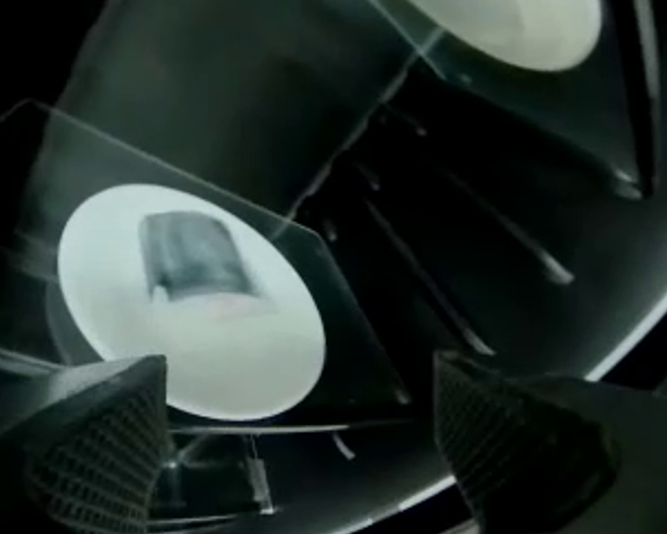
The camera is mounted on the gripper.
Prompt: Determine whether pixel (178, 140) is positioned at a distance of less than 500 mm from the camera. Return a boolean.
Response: True

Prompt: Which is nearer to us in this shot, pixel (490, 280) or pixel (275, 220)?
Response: pixel (490, 280)

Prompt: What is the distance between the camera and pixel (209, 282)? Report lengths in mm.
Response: 155

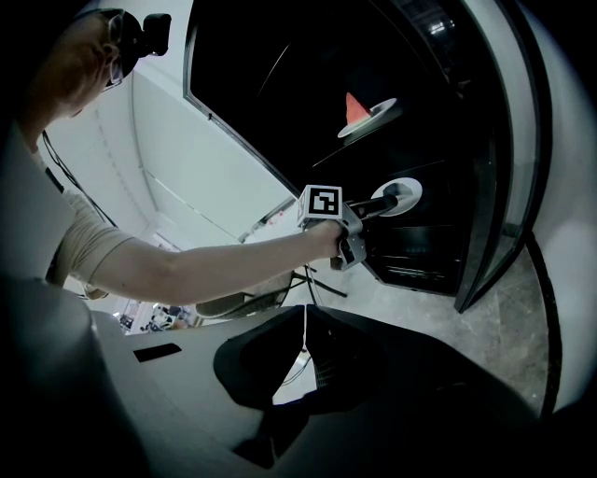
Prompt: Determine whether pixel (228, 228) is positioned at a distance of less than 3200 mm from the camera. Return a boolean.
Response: True

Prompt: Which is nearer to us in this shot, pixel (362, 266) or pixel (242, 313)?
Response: pixel (242, 313)

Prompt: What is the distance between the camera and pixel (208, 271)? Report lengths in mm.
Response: 176

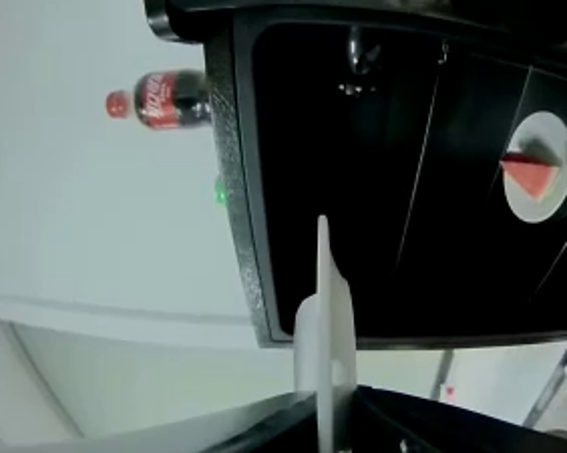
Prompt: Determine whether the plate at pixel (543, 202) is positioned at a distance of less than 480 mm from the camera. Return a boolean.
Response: True

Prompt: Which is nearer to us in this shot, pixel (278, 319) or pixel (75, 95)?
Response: pixel (278, 319)

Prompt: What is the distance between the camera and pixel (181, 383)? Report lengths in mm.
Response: 1158

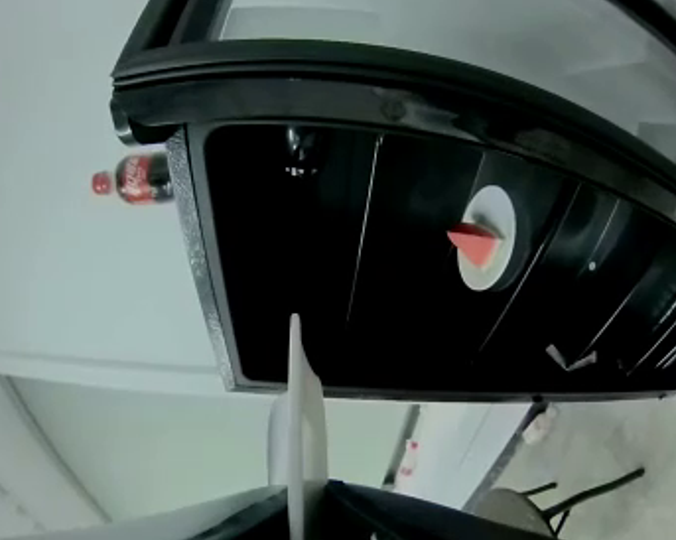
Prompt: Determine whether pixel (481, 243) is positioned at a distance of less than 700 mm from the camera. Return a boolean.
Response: True

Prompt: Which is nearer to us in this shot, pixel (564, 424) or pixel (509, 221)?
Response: pixel (509, 221)

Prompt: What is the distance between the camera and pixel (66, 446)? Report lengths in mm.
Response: 1151

